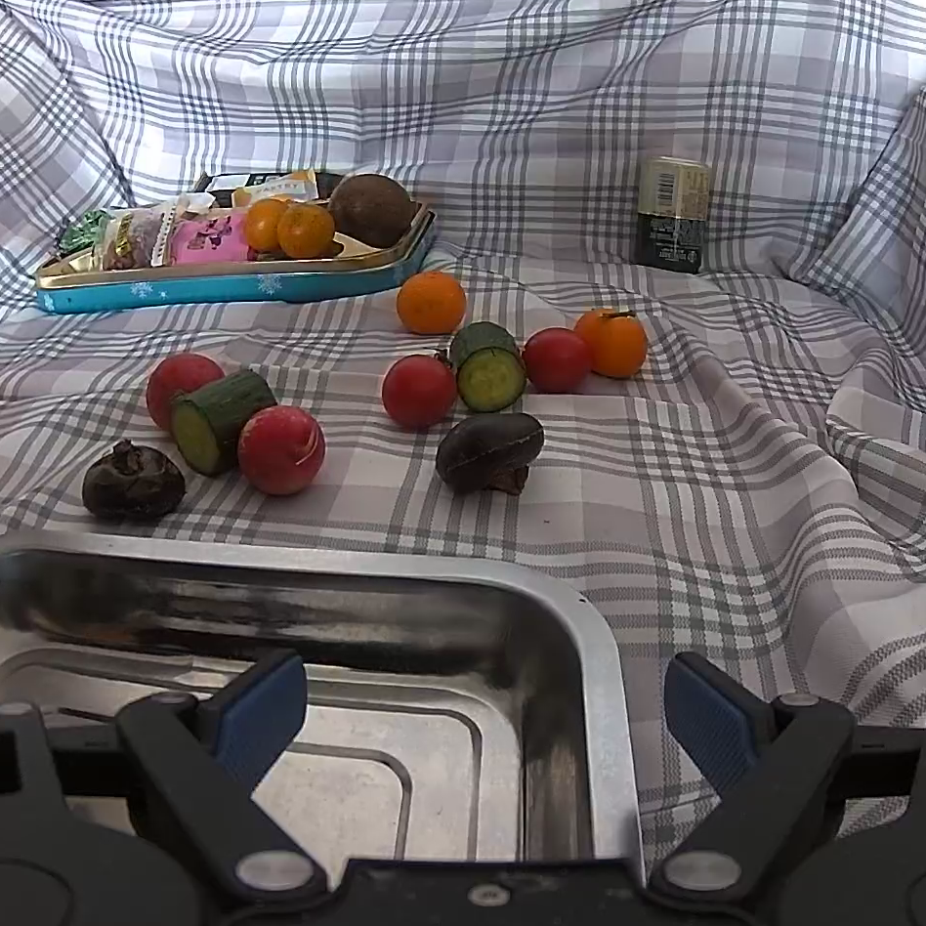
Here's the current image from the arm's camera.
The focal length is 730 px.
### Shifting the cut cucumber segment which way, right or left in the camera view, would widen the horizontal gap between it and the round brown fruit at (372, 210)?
left

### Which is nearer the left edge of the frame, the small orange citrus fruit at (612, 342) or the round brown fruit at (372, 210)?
the round brown fruit

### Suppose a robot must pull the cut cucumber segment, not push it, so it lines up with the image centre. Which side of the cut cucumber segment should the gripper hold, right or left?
right

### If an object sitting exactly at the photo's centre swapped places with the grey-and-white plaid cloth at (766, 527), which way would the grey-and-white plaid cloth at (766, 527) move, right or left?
left

